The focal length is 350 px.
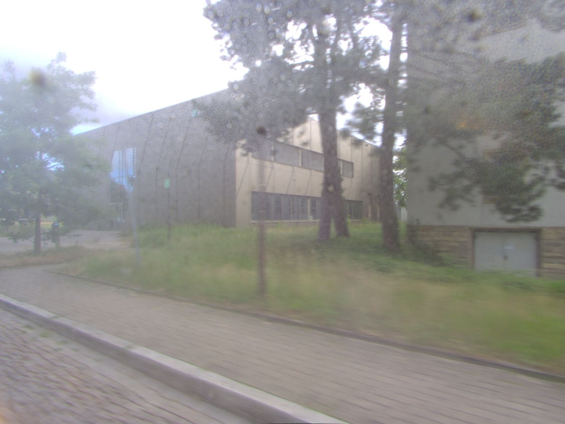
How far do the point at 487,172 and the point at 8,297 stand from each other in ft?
34.4

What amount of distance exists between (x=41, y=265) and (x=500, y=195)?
13.9 metres

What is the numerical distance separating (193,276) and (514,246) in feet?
45.1

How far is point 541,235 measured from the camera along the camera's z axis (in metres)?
13.5

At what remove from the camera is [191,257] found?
9484mm

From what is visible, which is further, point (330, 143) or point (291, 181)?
point (291, 181)

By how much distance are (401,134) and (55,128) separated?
1303cm

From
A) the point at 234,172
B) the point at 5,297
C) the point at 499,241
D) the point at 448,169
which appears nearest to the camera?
the point at 5,297

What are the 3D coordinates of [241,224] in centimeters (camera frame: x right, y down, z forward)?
(-286, 81, 2440)

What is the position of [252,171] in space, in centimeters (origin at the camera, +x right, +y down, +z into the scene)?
(-217, -280, 2540)

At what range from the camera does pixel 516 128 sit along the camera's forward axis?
28.1 ft

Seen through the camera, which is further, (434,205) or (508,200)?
(434,205)

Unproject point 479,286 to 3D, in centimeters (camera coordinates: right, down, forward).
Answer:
(370, 134, 631)

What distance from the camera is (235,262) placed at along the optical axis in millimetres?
8648

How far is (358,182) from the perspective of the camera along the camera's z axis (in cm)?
3945

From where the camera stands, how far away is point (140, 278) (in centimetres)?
746

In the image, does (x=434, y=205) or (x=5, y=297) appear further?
(x=434, y=205)

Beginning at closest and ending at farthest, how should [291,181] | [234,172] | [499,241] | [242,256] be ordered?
[242,256] → [499,241] → [234,172] → [291,181]

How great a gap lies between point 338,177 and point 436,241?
18.0 feet

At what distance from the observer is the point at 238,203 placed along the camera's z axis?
24.2 metres

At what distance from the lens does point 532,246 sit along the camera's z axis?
45.6 feet

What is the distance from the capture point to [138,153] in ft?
104

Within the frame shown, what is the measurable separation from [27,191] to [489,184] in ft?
45.3
